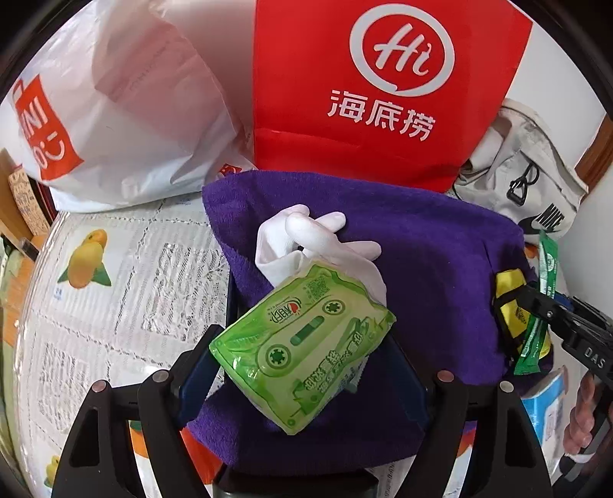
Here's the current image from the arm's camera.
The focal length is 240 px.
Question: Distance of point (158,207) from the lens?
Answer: 7.7 inches

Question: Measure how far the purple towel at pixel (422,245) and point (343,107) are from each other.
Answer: 5.8 inches

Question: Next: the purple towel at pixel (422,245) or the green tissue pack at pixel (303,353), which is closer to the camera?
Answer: the green tissue pack

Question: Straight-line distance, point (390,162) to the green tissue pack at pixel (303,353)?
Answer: 7.9 inches

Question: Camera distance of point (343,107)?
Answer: 6.4 inches

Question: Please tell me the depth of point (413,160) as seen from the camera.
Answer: 7.8 inches

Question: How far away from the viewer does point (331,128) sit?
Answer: 7.2 inches

